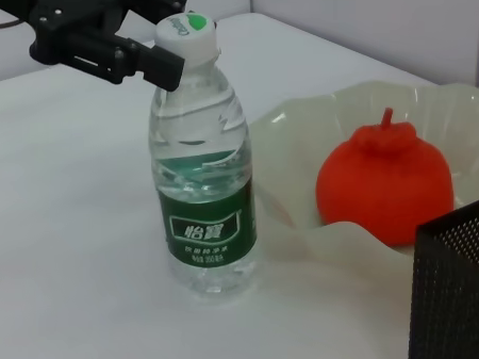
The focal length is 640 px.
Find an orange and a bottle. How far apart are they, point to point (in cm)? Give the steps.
Orange: pixel (386, 180), depth ≈ 41.6 cm
Bottle: pixel (201, 184), depth ≈ 37.6 cm
Offset across the image ≈ 12.1 cm
Depth offset = 41.6 - 37.6 = 4.0 cm
Straight-line distance = sqrt(offset across the image^2 + depth offset^2) = sqrt(12.1^2 + 4.0^2) = 12.7 cm
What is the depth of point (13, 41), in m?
0.84
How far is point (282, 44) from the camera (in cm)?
80.5
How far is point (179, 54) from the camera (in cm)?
35.0
